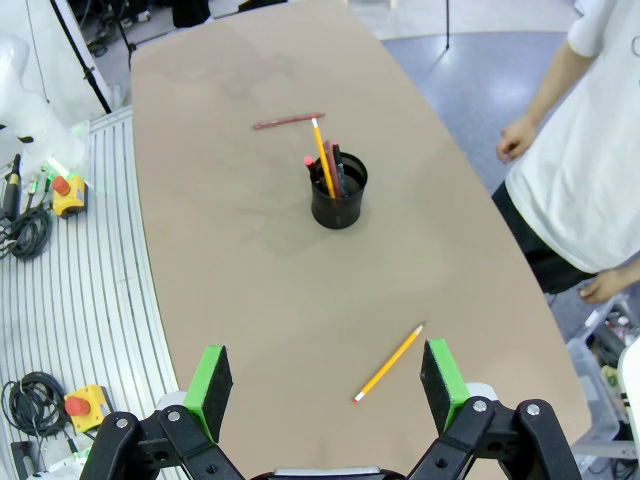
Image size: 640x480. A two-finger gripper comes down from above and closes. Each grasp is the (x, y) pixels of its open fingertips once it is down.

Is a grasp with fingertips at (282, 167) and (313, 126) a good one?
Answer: No

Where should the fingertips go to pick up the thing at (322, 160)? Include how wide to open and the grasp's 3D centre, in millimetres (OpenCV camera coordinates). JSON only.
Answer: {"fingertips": [[304, 184], [342, 145]], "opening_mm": 89, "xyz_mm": [6, -123, 517]}

